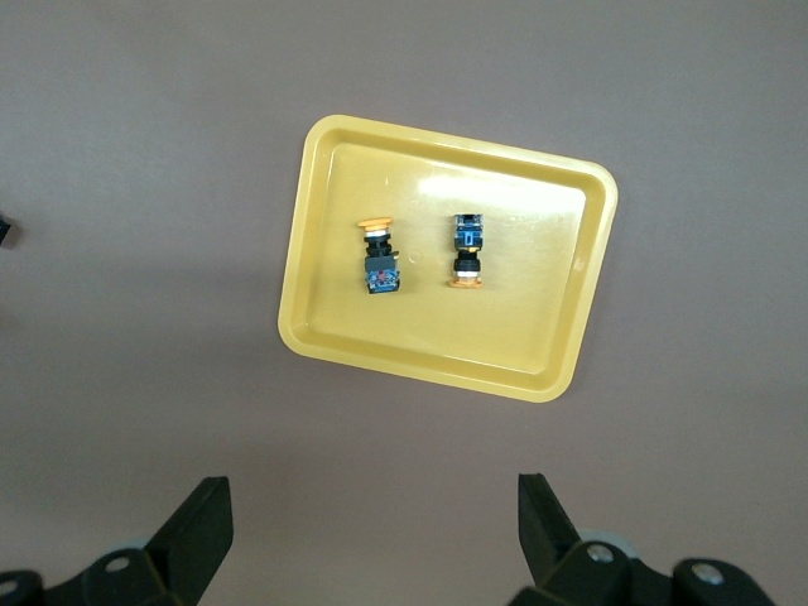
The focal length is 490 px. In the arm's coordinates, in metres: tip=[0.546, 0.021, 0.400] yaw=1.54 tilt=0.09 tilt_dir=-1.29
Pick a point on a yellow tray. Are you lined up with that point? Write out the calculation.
Yellow tray: at (503, 337)
Where the gripper would land: (424, 306)
Gap right in the image ≈ 0.089 m
Gap up in the image ≈ -0.036 m
Image right, in the arm's axes = (cos(yaw), sin(yaw)) = (cos(1.54), sin(1.54)) = (0.031, 1.000)
Image up, in the arm's axes = (-sin(yaw), cos(yaw)) = (-1.000, 0.031)
Move = gap right × image right + gap up × image up = 0.089 × (0.031, 1.000) + (-0.036) × (-1.000, 0.031) = (0.039, 0.088) m
Goal = tip + move = (0.546, 0.021) + (0.039, 0.088) = (0.585, 0.109) m
Length of the move = √(0.039² + 0.088²) = 0.096 m
Lined up (within 0.02 m)? 0.096 ≥ 0.02, so no
